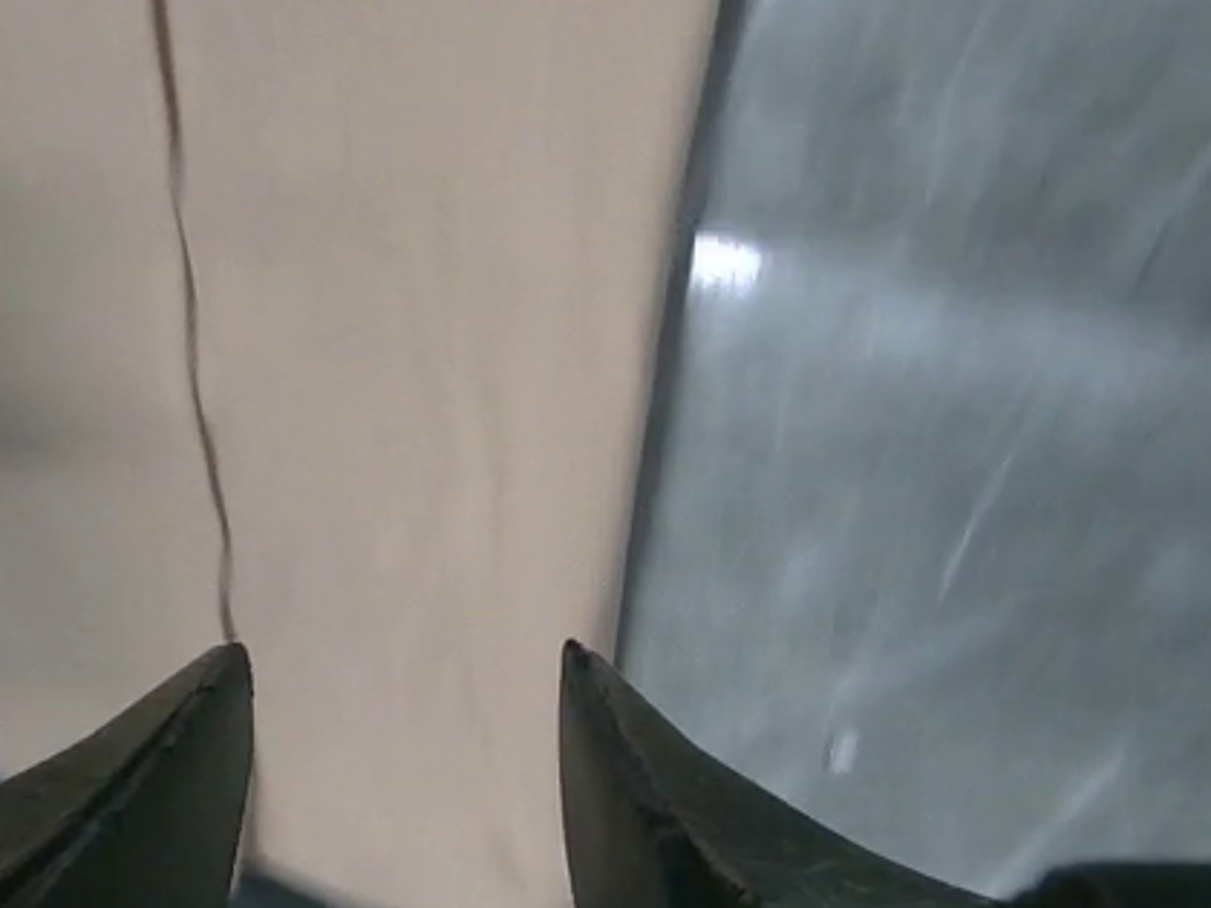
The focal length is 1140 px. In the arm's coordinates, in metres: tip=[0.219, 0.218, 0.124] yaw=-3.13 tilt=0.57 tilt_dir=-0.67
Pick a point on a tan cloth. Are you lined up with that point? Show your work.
Tan cloth: pixel (439, 50)
Where the gripper would land: (660, 379)
Gap right in the picture ≈ -0.049 m
Gap up in the picture ≈ 0.062 m
Picture right, in the arm's axes = (cos(yaw), sin(yaw)) = (cos(-3.13), sin(-3.13)) = (-1.000, -0.012)
Picture up, in the arm's axes = (-sin(yaw), cos(yaw)) = (0.012, -1.000)
Move = gap right · picture right + gap up · picture up = -0.049 · (-1.000, -0.012) + 0.062 · (0.012, -1.000) = (0.050, -0.061) m
New position = tip + move = (0.219, 0.218) + (0.050, -0.061) = (0.269, 0.157) m
Distance to move = √(0.050² + (-0.061)²) = 0.079 m
Lined up (within 0.02 m)? 0.079 ≥ 0.02, so no
